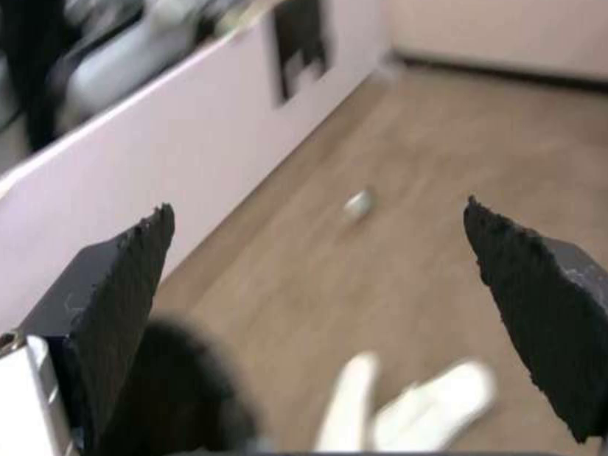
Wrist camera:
(1) Work out whether the spot at pixel (300, 236) or the spot at pixel (396, 81) is the more distant one.
Solution: The spot at pixel (396, 81), by depth.
(2) what depth is the spot at pixel (251, 269) at
No need to be exact.
Solution: Maybe 1.04 m.
(3) Report the depth value at the spot at pixel (218, 60). No need to be exact.
Solution: Depth: 1.00 m.
(4) Any idea how far the spot at pixel (396, 81) is from the spot at pixel (218, 60)? No need to be exact.
Solution: About 0.86 m.
(5) Find the depth of the spot at pixel (262, 130). No need to be exact.
Solution: It's 1.19 m away.
(6) Quick one: depth of the spot at pixel (379, 19)? No need to be exact.
Solution: That's 1.56 m.
